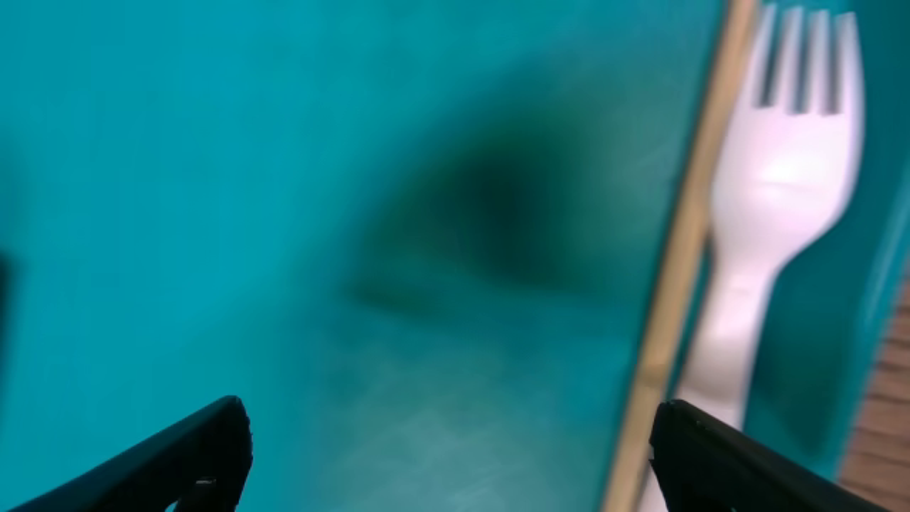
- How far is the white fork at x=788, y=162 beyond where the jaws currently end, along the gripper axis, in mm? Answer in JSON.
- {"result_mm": 27}
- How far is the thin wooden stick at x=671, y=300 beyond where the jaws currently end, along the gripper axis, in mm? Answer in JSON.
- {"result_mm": 26}
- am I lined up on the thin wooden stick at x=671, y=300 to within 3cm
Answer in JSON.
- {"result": false}
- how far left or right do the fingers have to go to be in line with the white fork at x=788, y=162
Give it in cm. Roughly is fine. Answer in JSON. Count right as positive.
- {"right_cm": 7}
